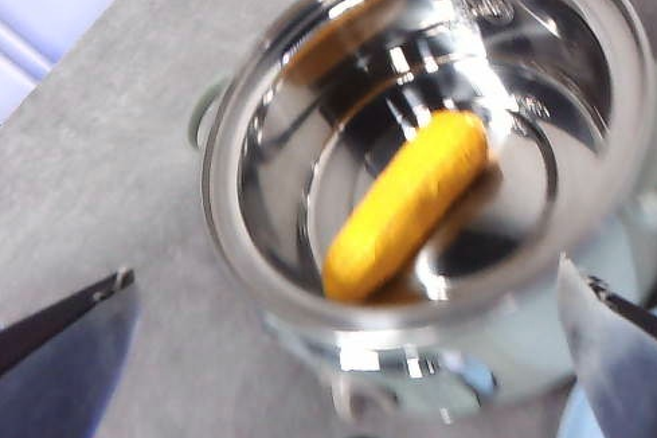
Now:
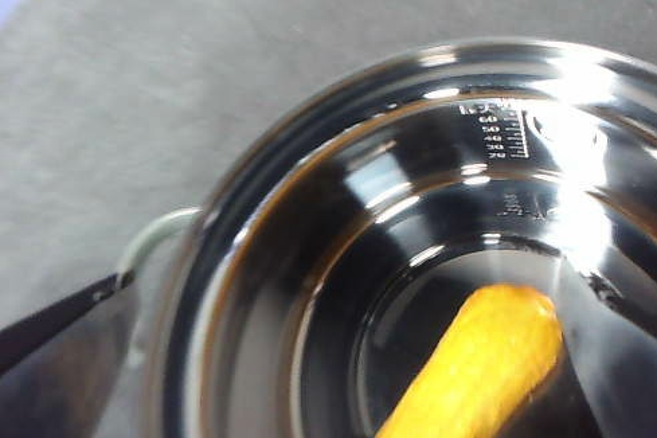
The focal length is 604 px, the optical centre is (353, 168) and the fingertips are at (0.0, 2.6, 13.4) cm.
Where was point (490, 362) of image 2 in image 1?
[431, 150]
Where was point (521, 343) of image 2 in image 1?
[453, 138]
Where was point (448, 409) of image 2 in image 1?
[402, 181]
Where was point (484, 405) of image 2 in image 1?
[426, 177]
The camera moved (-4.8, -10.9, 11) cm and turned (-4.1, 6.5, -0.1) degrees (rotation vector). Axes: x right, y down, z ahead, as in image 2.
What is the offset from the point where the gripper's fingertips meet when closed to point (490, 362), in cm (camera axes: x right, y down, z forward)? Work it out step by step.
In image 1: (431, 150)
Lens distortion: small
Without the rotation = (431, 150) rotated by (4.1, -6.5, 0.1) degrees = (362, 107)
Parallax in y = 107 - 362 = -255 px
Pixels from centre = 107 - 168 = -61 px
Depth = (focal length · move down - pixels from centre · move ahead) / parallax = (604 · (-10.9) - (-61) · 11) / (-255) = (-6583.6 - (-671)) / (-255) = -5912.6 / (-255) = 23.2 cm
Right of the camera = (x - centre x) · depth / focal length = (490 - 353) · 23.2 / 604 = 5.3 cm
Down from the camera = (y - centre y) · depth / focal length = (362 - 168) · 23.2 / 604 = 7.5 cm
Offset = (right, down, depth) - fingertips = (5.3, 7.5, 23.2) - (0.0, 2.6, 13.4) = (5.3, 4.9, 9.8) cm
Between the fingers? no
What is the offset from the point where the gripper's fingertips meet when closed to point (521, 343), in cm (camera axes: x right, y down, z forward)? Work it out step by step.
In image 1: (453, 138)
Lens distortion: small
Without the rotation = (453, 138) rotated by (4.1, -6.5, 0.1) degrees = (384, 95)
Parallax in y = 95 - 343 = -248 px
Pixels from centre = 95 - 168 = -73 px
Depth = (focal length · move down - pixels from centre · move ahead) / parallax = (604 · (-10.9) - (-73) · 11) / (-248) = (-6583.6 - (-803)) / (-248) = -5780.6 / (-248) = 23.3 cm
Right of the camera = (x - centre x) · depth / focal length = (521 - 353) · 23.3 / 604 = 6.5 cm
Down from the camera = (y - centre y) · depth / focal length = (343 - 168) · 23.3 / 604 = 6.8 cm
Offset = (right, down, depth) - fingertips = (6.5, 6.8, 23.3) - (0.0, 2.6, 13.4) = (6.5, 4.2, 9.9) cm
Between the fingers? no
